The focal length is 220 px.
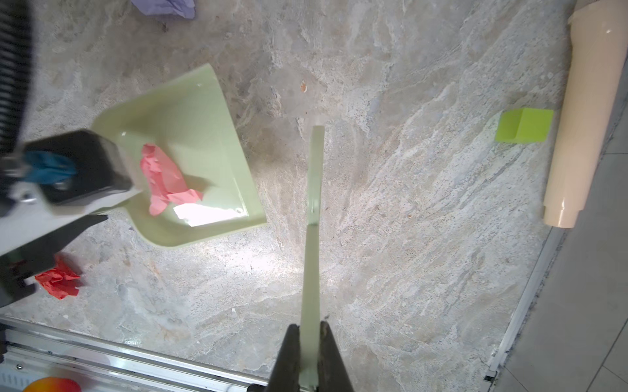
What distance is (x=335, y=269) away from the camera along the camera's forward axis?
30.7 cm

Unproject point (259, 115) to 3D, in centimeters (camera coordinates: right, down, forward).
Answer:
(-5.4, -11.3, 27.4)

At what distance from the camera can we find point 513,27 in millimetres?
238

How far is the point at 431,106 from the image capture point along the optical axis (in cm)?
25.9

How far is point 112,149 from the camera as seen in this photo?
0.133 m

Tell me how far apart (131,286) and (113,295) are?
0.035 m

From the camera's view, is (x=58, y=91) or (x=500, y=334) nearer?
(x=58, y=91)

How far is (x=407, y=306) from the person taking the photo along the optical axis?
31.1cm

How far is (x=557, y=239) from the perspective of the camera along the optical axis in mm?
280

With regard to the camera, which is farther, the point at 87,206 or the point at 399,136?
the point at 399,136

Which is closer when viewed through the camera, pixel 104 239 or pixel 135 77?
pixel 135 77

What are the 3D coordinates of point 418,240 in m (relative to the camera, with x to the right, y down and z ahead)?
(0.154, 0.035, 0.292)

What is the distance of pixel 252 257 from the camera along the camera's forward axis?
1.024ft

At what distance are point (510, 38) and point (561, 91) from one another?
0.263ft

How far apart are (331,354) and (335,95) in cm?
26.0

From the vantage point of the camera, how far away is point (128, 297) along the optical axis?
339 millimetres
